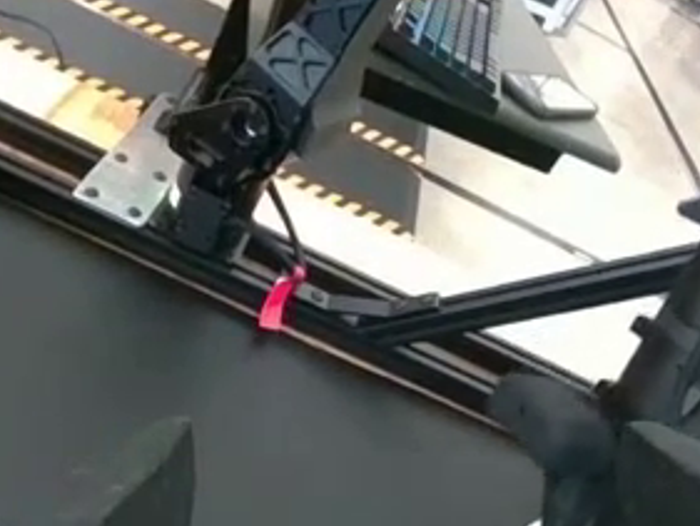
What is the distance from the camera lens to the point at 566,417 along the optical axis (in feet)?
1.258

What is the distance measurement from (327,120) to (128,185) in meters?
0.156

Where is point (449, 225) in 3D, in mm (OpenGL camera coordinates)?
(323, 118, -2657)

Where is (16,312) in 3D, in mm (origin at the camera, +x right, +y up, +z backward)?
(-190, -29, -454)

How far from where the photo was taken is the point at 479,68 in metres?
0.862

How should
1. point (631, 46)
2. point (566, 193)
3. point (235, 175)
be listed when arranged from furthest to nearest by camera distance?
point (631, 46)
point (566, 193)
point (235, 175)

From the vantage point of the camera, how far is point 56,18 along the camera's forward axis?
2477 mm

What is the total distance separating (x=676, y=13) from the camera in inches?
233.12

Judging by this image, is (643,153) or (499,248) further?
(643,153)

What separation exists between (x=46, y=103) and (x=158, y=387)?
0.283 meters

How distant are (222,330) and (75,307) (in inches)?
3.65

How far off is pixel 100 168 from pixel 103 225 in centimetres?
5.1

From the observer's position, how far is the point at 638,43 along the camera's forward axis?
5.389m

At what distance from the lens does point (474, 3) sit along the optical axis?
3.494ft

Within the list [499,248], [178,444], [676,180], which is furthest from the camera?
[676,180]

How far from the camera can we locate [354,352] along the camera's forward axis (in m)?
0.554

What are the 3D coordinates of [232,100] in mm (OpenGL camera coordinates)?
(-69, 95, -481)

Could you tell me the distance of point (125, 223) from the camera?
0.525 metres

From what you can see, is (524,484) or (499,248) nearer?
(524,484)

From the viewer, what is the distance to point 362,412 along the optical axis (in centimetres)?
51.8

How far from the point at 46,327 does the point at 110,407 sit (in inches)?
2.53

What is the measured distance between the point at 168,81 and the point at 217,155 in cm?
210.1

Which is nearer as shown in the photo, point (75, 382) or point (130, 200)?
point (75, 382)
